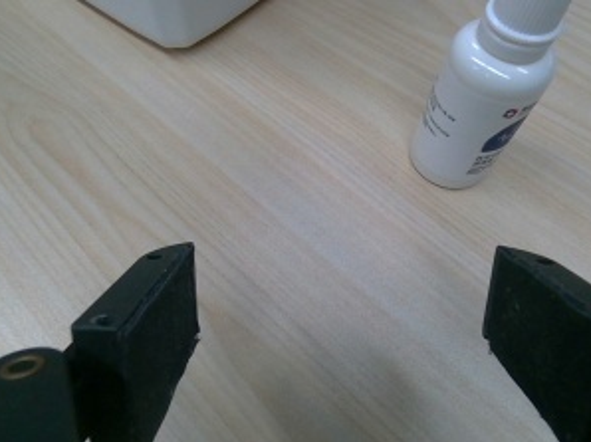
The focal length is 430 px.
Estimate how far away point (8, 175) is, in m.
0.156
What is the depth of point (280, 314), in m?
0.138
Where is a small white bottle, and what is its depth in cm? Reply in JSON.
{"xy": [496, 74], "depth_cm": 11.9}
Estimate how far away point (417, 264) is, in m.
0.148
